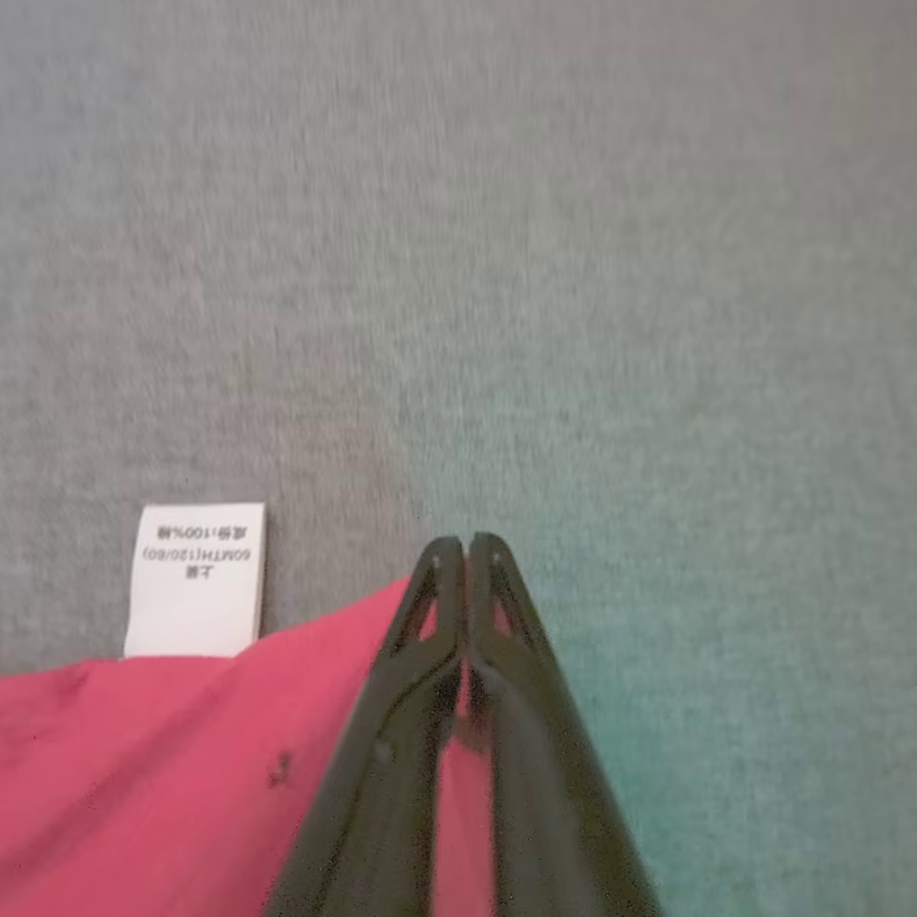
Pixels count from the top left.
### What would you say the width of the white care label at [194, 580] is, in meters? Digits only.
0.03

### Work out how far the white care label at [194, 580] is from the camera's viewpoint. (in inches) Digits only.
5

